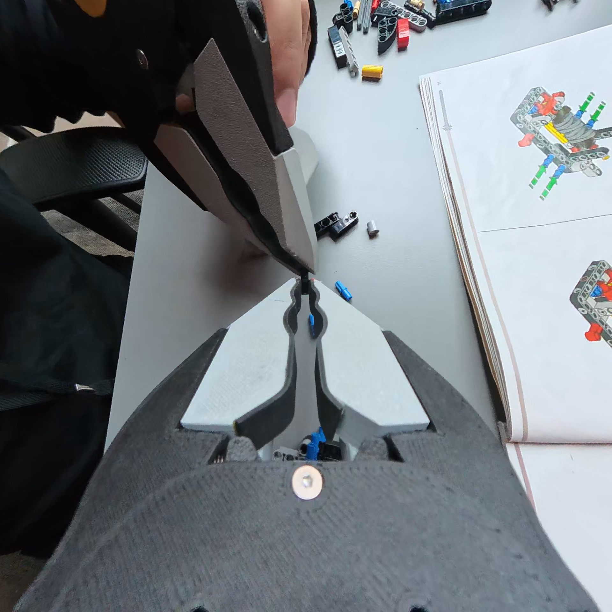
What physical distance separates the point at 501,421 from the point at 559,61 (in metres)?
0.251

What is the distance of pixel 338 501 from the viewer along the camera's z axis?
47 mm

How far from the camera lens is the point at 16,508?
21.7 centimetres

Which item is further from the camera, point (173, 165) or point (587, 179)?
point (587, 179)

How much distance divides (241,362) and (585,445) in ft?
0.608

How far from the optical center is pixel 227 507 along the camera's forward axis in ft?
0.152

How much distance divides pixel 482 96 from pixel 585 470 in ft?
0.809

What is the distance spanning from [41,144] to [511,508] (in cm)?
49.4

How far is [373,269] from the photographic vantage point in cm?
18.4

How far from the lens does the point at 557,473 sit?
13.6 cm

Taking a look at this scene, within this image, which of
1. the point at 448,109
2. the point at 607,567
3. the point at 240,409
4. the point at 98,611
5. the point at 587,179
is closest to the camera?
the point at 98,611

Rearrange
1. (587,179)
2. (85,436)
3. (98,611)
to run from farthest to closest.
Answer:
(85,436), (587,179), (98,611)

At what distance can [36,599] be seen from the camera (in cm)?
4.0

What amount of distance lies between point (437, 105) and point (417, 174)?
0.058 metres

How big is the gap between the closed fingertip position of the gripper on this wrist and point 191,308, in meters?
0.110

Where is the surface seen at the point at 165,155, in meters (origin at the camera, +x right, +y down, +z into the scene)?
(-0.072, -0.077, 0.132)

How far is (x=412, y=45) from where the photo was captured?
21.2cm

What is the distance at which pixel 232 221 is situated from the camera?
0.140 m

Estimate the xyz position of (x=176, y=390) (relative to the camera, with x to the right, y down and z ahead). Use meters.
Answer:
(-0.036, 0.024, 0.072)

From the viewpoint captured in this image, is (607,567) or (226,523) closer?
(226,523)

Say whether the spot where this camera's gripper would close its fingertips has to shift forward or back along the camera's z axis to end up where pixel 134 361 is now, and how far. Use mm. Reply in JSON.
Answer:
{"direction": "forward", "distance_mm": 59}

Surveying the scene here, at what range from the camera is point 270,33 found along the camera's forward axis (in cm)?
10.7

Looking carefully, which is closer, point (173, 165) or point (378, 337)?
point (378, 337)

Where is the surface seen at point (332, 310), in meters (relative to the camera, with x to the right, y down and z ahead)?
(0.011, 0.002, 0.107)

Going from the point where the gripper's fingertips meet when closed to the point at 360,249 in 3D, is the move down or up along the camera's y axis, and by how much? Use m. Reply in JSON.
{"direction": "up", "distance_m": 0.027}

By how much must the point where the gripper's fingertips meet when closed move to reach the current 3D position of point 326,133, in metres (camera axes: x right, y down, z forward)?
(0.017, -0.130, 0.062)

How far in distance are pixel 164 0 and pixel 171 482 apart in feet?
0.462
